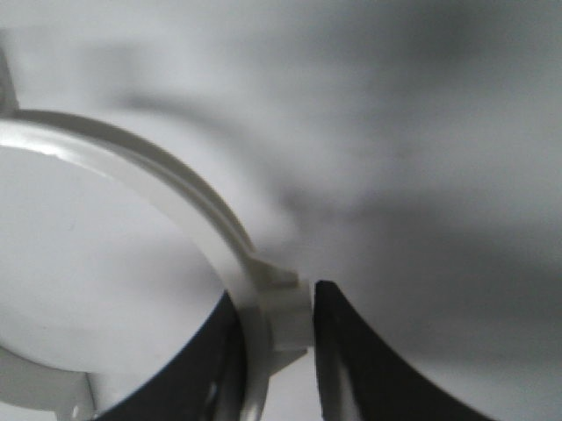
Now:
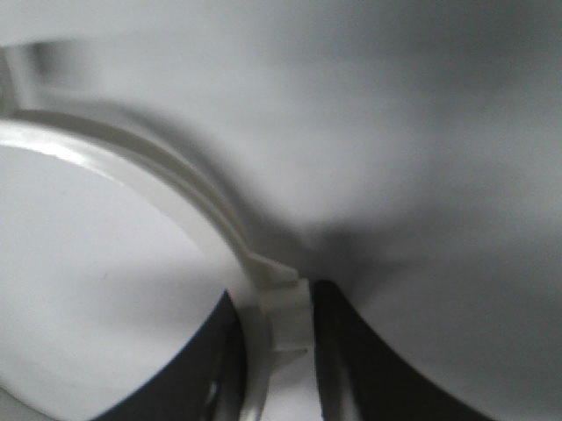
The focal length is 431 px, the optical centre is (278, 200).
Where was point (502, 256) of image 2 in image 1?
[395, 203]
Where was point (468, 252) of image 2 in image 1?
[368, 200]
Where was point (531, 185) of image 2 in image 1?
[414, 144]
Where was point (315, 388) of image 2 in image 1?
on the gripper
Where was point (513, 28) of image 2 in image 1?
[394, 17]
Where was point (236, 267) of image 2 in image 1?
moved
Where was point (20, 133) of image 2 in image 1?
moved
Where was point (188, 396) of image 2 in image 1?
on the gripper
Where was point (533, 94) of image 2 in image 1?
[411, 70]
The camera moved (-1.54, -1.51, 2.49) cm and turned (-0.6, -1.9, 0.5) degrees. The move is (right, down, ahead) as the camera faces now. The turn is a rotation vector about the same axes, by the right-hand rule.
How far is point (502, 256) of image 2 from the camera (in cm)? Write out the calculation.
Same point in image 1: (395, 203)
Lens distortion: small
Corrected for the turn = (395, 203) rotated by (0.6, 1.9, -0.5) degrees = (410, 197)
Parallax in x = 410 - 502 = -92 px
Pixels from centre = 410 - 278 = 132 px
Depth = (focal length × move right - pixels from centre × move ahead) / parallax = (431 × (-1.54) - 132 × 2.49) / (-92) = (-663.74 - 328.68) / (-92) = -992.42 / (-92) = 10.8 cm
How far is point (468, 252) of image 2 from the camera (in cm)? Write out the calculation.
Same point in image 1: (368, 200)
Lens distortion: small
Corrected for the turn = (368, 200) rotated by (0.6, 1.9, -0.5) degrees = (383, 195)
Parallax in x = 383 - 468 = -85 px
Pixels from centre = 383 - 278 = 105 px
Depth = (focal length × move right - pixels from centre × move ahead) / parallax = (431 × (-1.54) - 105 × 2.49) / (-85) = (-663.74 - 261.45) / (-85) = -925.19 / (-85) = 10.9 cm
